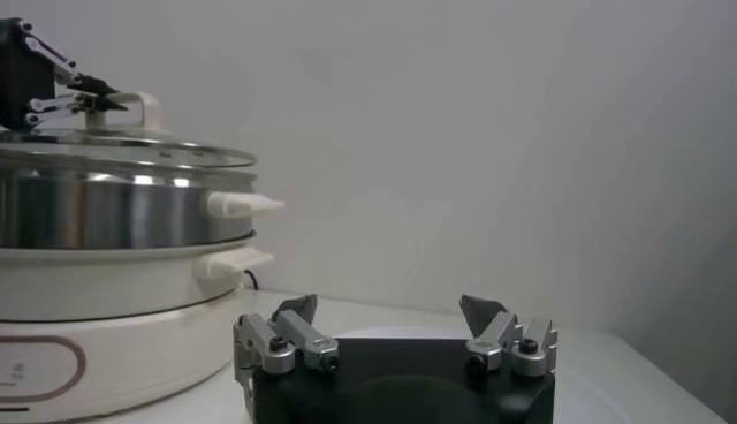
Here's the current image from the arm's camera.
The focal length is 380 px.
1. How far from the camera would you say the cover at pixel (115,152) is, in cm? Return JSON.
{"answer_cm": 30.2}
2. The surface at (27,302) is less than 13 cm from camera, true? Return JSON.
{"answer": false}
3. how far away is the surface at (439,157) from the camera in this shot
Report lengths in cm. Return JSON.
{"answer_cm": 67.3}
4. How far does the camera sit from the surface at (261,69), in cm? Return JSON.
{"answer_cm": 72.3}
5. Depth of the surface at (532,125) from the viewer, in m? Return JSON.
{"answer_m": 0.643}
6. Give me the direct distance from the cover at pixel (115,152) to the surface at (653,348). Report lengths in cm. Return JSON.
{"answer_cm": 81.0}
